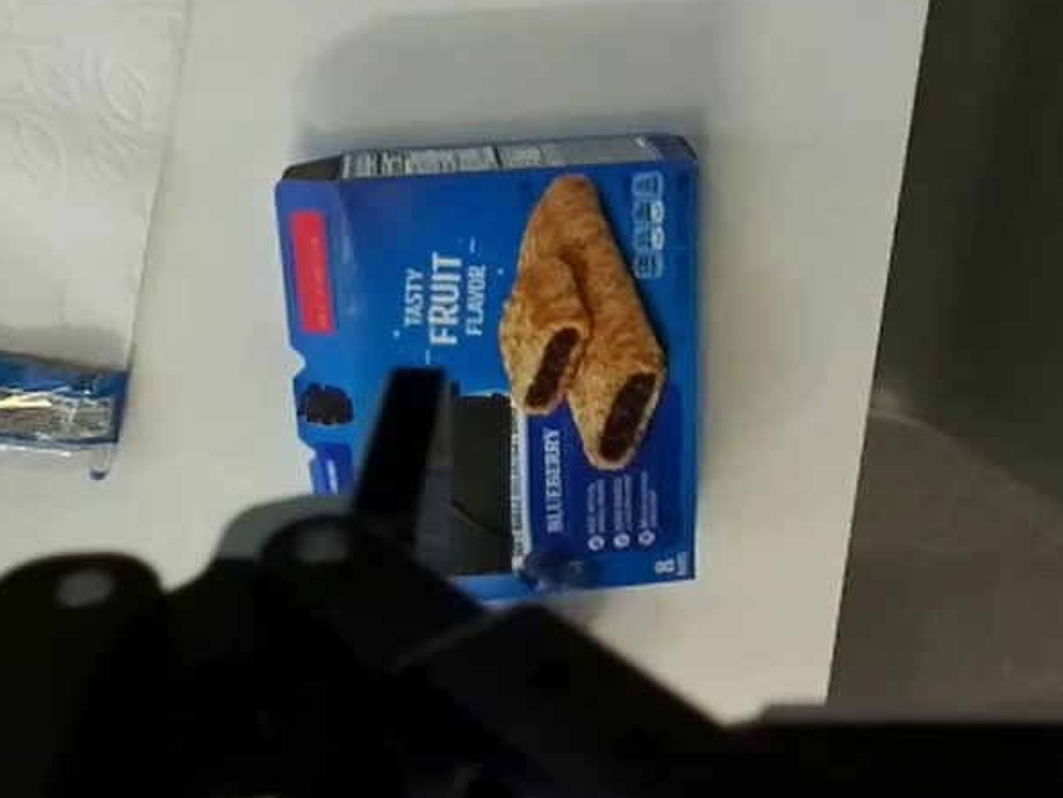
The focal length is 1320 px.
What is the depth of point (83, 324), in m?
0.557
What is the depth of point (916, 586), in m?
1.609
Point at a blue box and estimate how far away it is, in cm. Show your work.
Location: (401, 221)
Edges: (293, 384), (700, 357)
Size in the image = √((700 − 293)² + (384 − 357)²) = 408 px
Real size ≈ 16.9 cm
Depth = focal length × real size ÷ size in the image = 1320 × 16.9 ÷ 408 = 54.7 cm
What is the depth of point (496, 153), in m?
0.538
